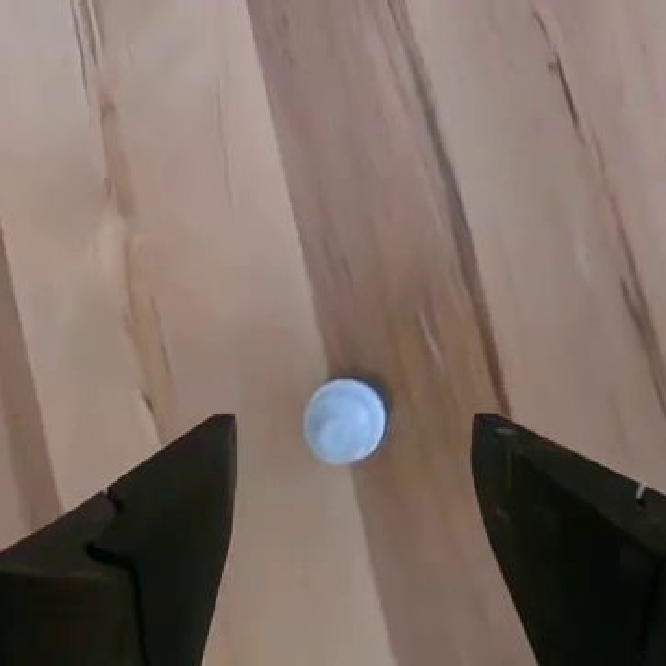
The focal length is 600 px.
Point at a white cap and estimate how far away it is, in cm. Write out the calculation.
Pixel: (345, 419)
Edge pixels: (345, 380), (345, 465)
Apparent size = 465 − 380 = 85 px
True size ≈ 1.8 cm
Distance = focal length × true size / apparent size = 600 × 1.8 / 85 = 12.7 cm
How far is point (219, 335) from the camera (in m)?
0.163
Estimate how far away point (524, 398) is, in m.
0.150
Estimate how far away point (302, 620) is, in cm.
16.0
